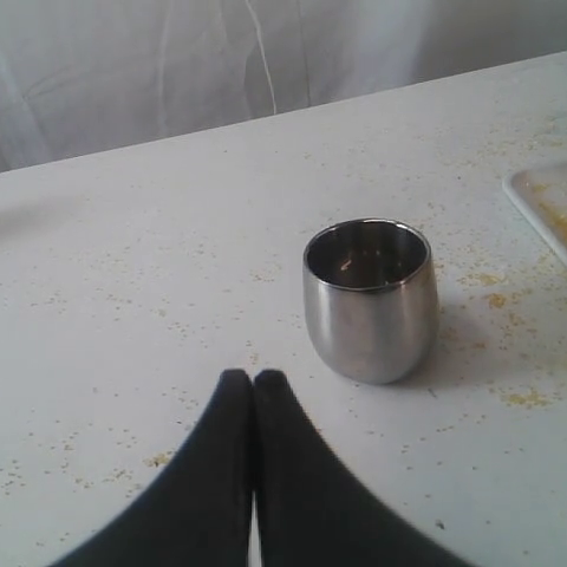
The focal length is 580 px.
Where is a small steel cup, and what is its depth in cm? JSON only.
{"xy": [370, 301], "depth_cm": 28.3}
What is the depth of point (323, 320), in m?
0.306
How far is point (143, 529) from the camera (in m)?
0.066
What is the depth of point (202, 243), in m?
0.484
